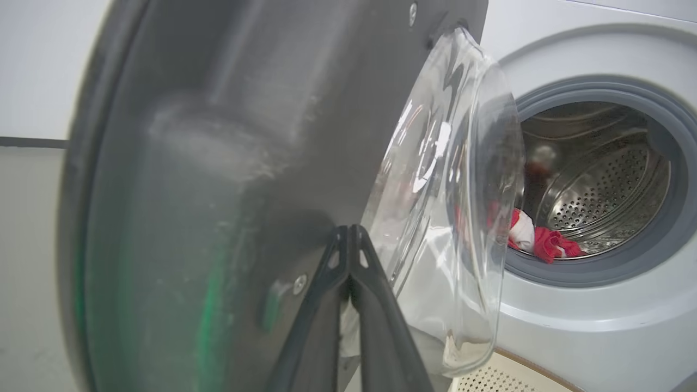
What's the depth to point <519, 229>, in cm? Digits only.
53.5
Depth to point <584, 363>, please. Answer in cm. Digits only.
47.5
How far is point <509, 367> from where the picture was taken, in cm? Digits only.
53.9
how far is it point <506, 31> to point <512, 73>
Answer in cm. Digits only.
6.0
